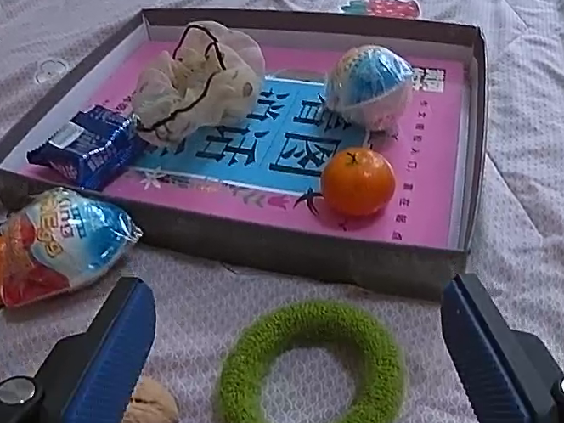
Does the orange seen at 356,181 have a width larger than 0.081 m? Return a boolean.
False
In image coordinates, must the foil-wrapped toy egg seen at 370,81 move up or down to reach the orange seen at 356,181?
Down
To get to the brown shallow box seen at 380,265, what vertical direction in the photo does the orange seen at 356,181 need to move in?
Down
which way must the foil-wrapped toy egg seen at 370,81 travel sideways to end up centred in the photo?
Left
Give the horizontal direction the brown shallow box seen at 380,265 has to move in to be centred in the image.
Left
